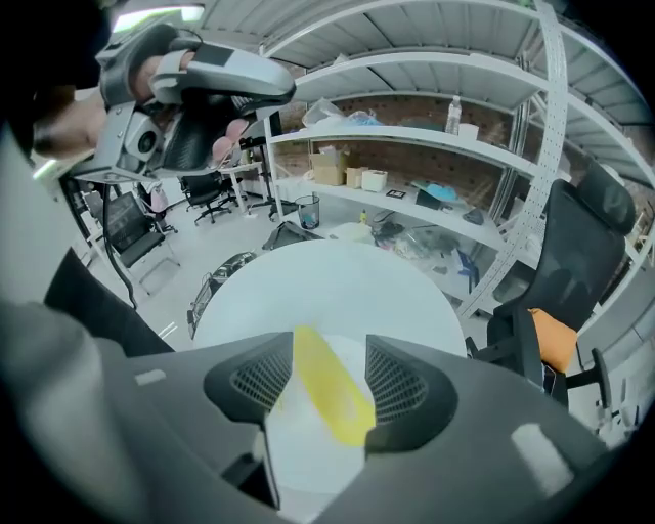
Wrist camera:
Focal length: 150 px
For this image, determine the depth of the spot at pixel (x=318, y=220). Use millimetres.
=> 1459
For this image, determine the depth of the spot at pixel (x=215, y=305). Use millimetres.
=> 261
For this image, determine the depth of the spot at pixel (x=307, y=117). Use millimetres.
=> 905
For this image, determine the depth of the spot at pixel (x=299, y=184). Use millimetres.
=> 1262
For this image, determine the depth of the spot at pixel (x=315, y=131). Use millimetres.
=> 890
